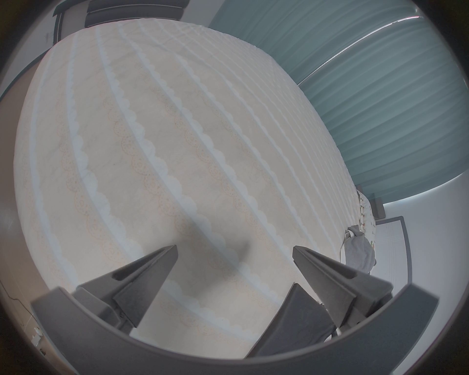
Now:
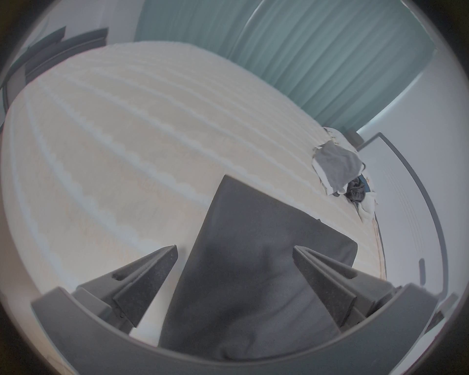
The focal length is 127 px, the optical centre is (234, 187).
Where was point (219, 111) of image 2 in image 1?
[305, 198]
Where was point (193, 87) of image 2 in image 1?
[290, 151]
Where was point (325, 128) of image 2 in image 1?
[359, 194]
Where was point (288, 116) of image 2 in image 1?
[340, 187]
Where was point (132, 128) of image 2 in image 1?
[244, 226]
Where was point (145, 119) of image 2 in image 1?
[256, 212]
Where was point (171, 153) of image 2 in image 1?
[271, 263]
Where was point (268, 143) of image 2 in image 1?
[323, 237]
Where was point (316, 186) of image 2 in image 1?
hidden
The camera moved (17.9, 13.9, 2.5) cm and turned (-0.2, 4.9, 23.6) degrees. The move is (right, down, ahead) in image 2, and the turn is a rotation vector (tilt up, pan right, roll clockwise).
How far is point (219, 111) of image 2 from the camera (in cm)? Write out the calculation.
Match in image 1: (305, 198)
Lens distortion: too large to triangulate
Depth by eye ≈ 27.0 cm
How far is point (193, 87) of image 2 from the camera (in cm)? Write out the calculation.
Match in image 1: (290, 151)
Lens distortion: too large to triangulate
Depth by eye ≈ 28.3 cm
